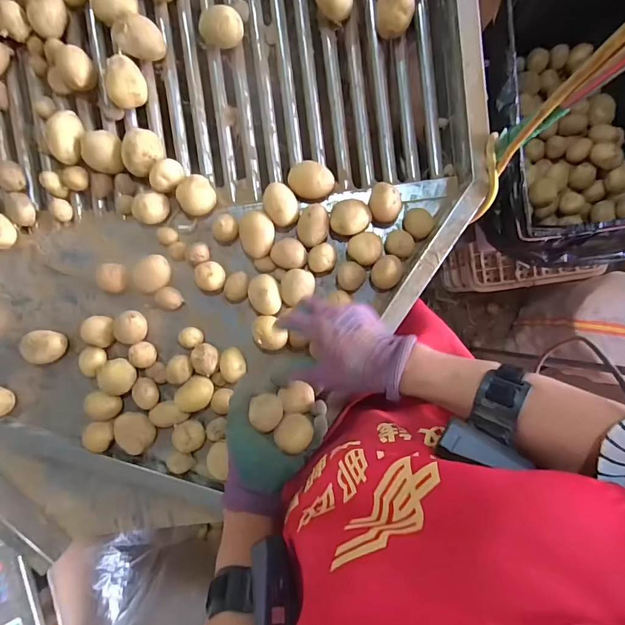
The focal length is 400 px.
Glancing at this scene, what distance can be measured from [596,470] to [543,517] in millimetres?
109

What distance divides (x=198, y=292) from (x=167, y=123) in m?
0.234

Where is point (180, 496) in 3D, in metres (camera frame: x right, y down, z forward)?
(-0.195, 0.270, 0.590)

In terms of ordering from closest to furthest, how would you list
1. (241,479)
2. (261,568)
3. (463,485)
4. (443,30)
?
(463,485) → (261,568) → (241,479) → (443,30)

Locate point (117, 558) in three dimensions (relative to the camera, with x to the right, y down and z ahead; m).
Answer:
(-0.329, 0.416, 0.676)

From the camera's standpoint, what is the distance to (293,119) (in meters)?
0.540

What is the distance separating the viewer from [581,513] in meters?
0.207

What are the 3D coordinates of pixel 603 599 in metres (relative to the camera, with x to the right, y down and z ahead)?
(0.124, 0.122, 0.170)

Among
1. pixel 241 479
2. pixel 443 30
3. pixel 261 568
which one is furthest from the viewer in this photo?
pixel 443 30

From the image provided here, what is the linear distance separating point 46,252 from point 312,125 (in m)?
0.408

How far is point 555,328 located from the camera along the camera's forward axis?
1.016 m

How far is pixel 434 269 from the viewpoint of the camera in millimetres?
491

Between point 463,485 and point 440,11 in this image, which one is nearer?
point 463,485

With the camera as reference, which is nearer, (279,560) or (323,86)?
(279,560)

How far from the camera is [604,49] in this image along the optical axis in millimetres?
275

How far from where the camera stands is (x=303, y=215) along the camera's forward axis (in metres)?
0.511

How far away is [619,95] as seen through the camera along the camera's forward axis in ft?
2.341

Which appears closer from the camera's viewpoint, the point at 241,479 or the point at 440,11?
the point at 241,479

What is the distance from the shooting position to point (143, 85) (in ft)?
1.698

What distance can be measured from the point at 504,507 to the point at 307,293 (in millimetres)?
342

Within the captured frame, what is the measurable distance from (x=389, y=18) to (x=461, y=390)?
1.472ft

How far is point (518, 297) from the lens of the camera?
4.029 feet

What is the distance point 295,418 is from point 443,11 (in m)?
0.539
